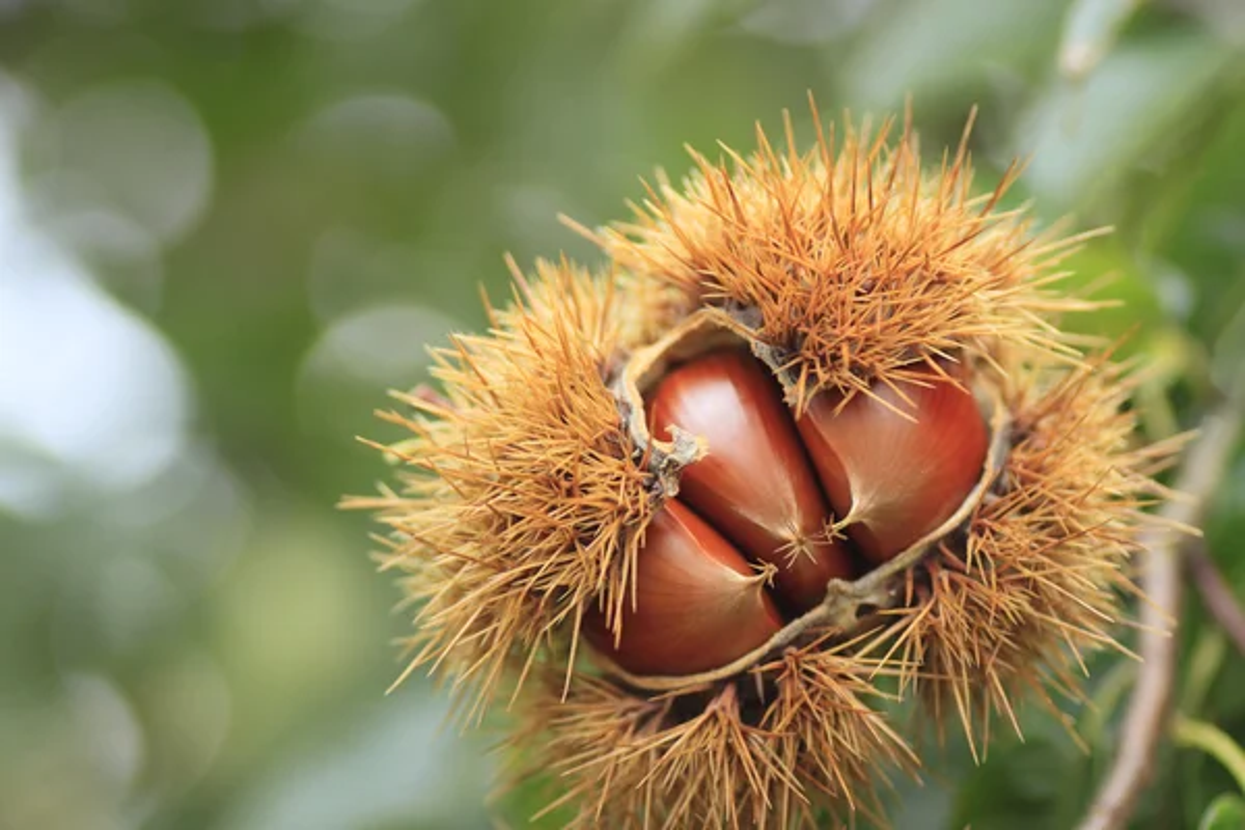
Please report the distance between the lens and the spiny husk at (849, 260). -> approximately 218 mm
